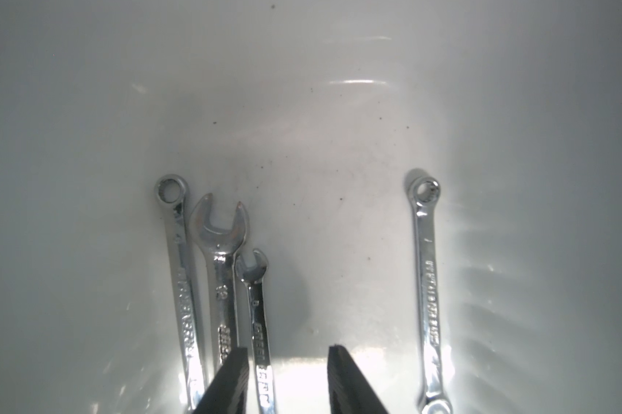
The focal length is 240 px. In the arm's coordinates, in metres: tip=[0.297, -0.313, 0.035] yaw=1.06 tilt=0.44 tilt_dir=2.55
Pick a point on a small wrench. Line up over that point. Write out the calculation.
Small wrench: pixel (250, 275)
Going straight down, the gripper lands at: (285, 324)
Offset right in the image ~ -0.017 m
Offset up in the image ~ 0.022 m
Image right, in the arm's axes = (cos(yaw), sin(yaw)) = (cos(1.06), sin(1.06)) = (0.489, 0.872)
Image up, in the arm's axes = (-sin(yaw), cos(yaw)) = (-0.872, 0.489)
Move = offset right * image right + offset up * image up = -0.017 * (0.489, 0.872) + 0.022 * (-0.872, 0.489) = (-0.027, -0.004) m
New position = tip + move = (0.297, -0.313) + (-0.027, -0.004) = (0.270, -0.317) m
Distance to move = sqrt((-0.027)**2 + (-0.004)**2) = 0.027 m
Lined up before the move (within 0.02 m)? 0.027 >= 0.02, so no
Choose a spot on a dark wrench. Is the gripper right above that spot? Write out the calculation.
Dark wrench: pixel (218, 243)
Going straight down, the gripper lands at: (285, 324)
Offset right in the image ~ -0.030 m
Offset up in the image ~ 0.036 m
Image right, in the arm's axes = (cos(yaw), sin(yaw)) = (cos(1.06), sin(1.06)) = (0.489, 0.872)
Image up, in the arm's axes = (-sin(yaw), cos(yaw)) = (-0.872, 0.489)
Move = offset right * image right + offset up * image up = -0.030 * (0.489, 0.872) + 0.036 * (-0.872, 0.489) = (-0.046, -0.009) m
New position = tip + move = (0.297, -0.313) + (-0.046, -0.009) = (0.251, -0.322) m
Distance to move = sqrt((-0.046)**2 + (-0.009)**2) = 0.047 m
Lined up (within 0.02 m)? 0.047 >= 0.02, so no
